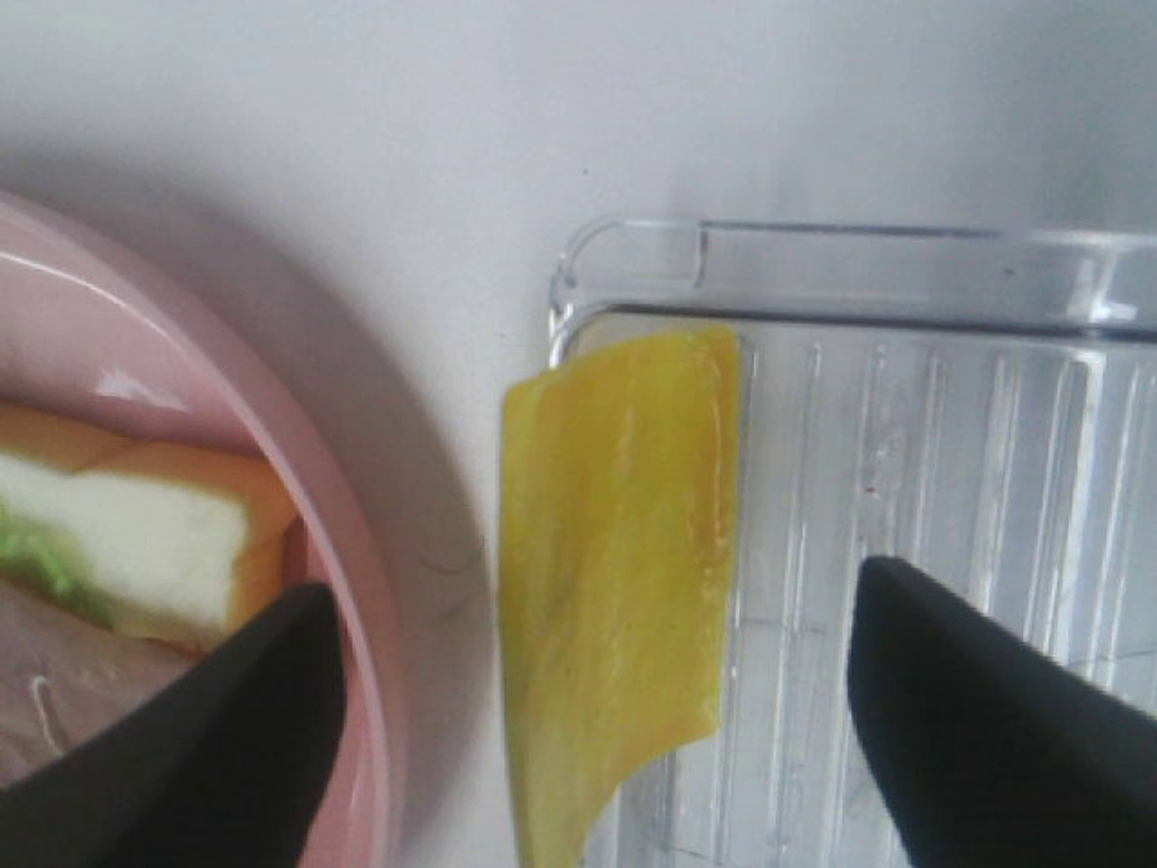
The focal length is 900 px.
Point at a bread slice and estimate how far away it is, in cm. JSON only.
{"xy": [154, 537], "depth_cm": 16.9}
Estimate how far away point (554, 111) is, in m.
0.165
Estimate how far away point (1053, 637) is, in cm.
16.3
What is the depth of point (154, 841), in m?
0.072
